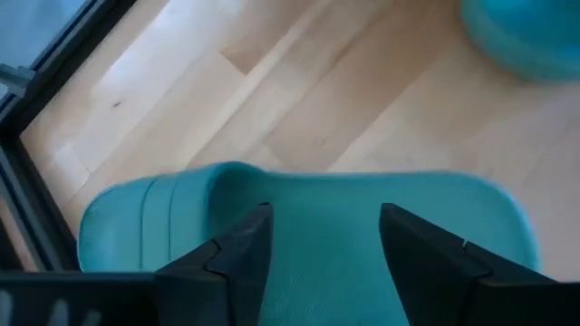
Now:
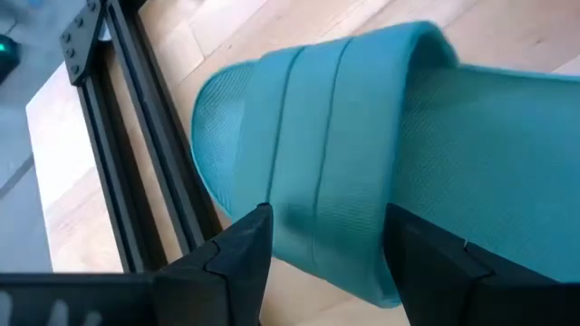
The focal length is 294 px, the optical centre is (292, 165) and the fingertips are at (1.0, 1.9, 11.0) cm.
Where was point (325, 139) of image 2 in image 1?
[169, 245]
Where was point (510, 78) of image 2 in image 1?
[301, 181]
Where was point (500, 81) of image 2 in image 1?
[294, 184]
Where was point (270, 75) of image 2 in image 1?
[132, 204]
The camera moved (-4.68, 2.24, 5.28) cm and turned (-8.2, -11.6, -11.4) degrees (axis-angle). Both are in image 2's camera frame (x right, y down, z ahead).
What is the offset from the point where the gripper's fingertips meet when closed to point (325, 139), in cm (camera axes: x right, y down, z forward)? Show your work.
In image 1: (169, 245)
Lens distortion: small
With the camera's turn undone = (169, 245) rotated by (8.2, 11.6, 11.4) degrees = (228, 180)
Parallax in x = 228 − 325 = -97 px
Pixels from centre = 228 − 292 = -64 px
Depth = (focal length × move right − pixels from centre × move ahead) / parallax = (294 × (-4.68) − (-64) × 5.28) / (-97) = (-1375.92 − (-337.92)) / (-97) = -1038 / (-97) = 10.7 cm
Right of the camera = (x − centre x) × depth / focal length = (325 − 292) × 10.7 / 294 = 1.2 cm
Down from the camera = (y − centre y) × depth / focal length = (139 − 165) × 10.7 / 294 = -0.9 cm
From the fingertips = (right, down, depth) − fingertips = (1.2, -0.9, 10.7) − (1.0, 1.9, 11.0) = (0.2, -2.8, -0.3) cm
Would the fingertips close on that exact spot? no
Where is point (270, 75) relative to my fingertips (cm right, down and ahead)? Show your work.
In image 1: (132, 204)
Lens distortion: small
With the camera's turn undone = (132, 204) rotated by (8.2, 11.6, 11.4) degrees = (202, 136)
Parallax in x = 202 − 270 = -68 px
Pixels from centre = 202 − 292 = -90 px
Depth = (focal length × move right − pixels from centre × move ahead) / parallax = (294 × (-4.68) − (-90) × 5.28) / (-68) = (-1375.92 − (-475.2)) / (-68) = -900.72 / (-68) = 13.2 cm
Right of the camera = (x − centre x) × depth / focal length = (270 − 292) × 13.2 / 294 = -1.0 cm
Down from the camera = (y − centre y) × depth / focal length = (75 − 165) × 13.2 / 294 = -4.0 cm
From the fingertips = (right, down, depth) − fingertips = (-1.0, -4.0, 13.2) − (1.0, 1.9, 11.0) = (-2.0, -5.9, 2.2) cm
Would the fingertips close on that exact spot? no
